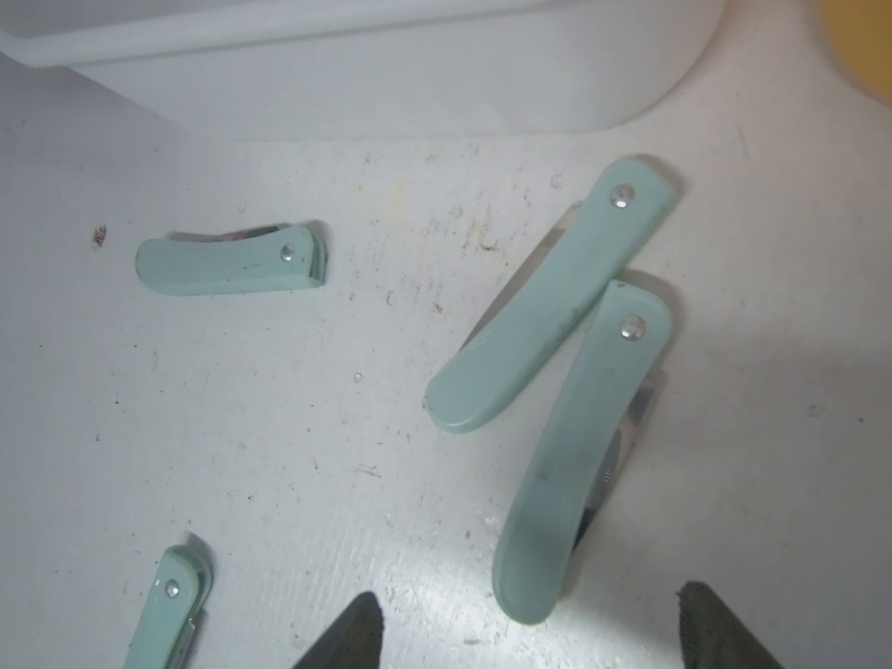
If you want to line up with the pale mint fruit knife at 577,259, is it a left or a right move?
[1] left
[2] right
2
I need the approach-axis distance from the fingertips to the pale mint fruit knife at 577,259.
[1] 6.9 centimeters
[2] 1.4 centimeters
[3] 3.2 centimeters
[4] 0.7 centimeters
1
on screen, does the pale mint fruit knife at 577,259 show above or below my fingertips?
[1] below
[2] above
2
